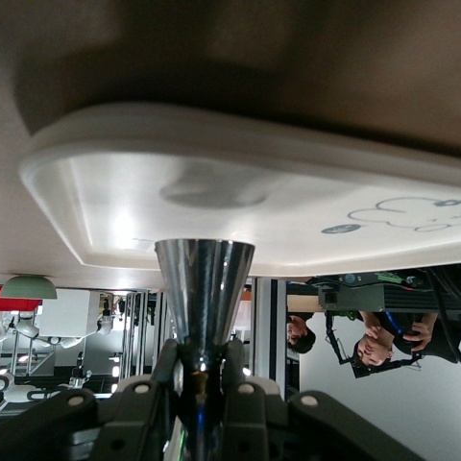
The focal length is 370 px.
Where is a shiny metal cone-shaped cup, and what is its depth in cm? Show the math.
Pixel: (205, 271)
Edge pixels: (205, 240), (205, 371)
Span in the image = 371 - 240 = 131 px
True span ≈ 4.8 cm
Distance = focal length × true span / span in the image = 370 × 4.8 / 131 = 13.6 cm
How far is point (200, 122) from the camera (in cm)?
7.7
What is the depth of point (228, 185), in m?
0.120
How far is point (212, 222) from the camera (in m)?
0.181
